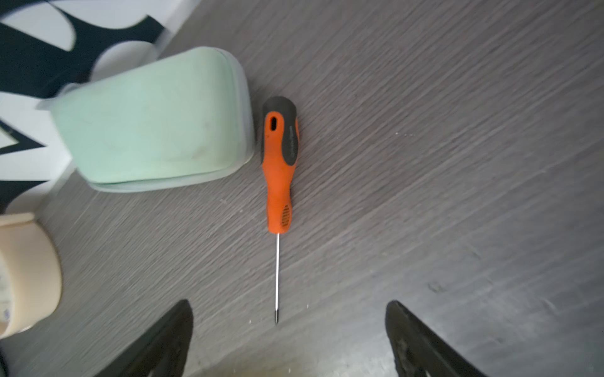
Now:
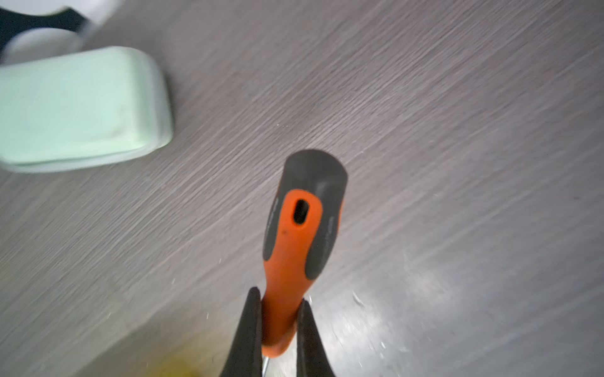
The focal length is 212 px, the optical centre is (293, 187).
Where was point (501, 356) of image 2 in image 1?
out of view
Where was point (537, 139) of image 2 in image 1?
out of view
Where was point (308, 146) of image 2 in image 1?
[443, 163]
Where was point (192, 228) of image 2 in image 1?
[275, 262]
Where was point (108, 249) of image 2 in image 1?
[181, 276]
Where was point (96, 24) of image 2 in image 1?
[172, 31]
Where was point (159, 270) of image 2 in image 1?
[234, 307]
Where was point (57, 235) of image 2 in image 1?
[133, 255]
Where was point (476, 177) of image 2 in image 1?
out of view
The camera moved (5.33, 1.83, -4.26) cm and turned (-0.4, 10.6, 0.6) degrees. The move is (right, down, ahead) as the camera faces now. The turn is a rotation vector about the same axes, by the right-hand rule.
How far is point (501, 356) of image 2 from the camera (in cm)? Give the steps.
Match in image 1: out of view, so can't triangulate
Depth by eye ≈ 17.6 cm
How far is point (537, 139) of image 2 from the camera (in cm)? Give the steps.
Match in image 1: out of view, so can't triangulate
Depth by eye ≈ 16.1 cm
